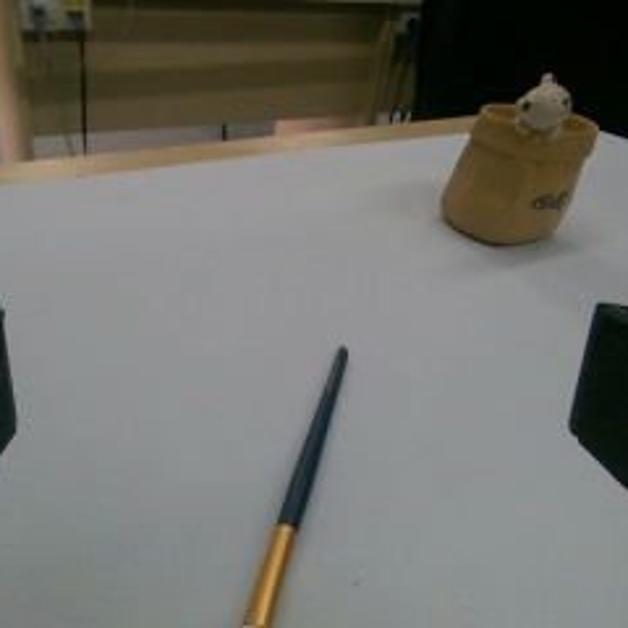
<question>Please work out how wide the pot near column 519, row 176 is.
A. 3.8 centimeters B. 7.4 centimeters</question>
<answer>B. 7.4 centimeters</answer>
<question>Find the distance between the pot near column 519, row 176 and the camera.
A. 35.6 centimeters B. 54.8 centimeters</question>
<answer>A. 35.6 centimeters</answer>
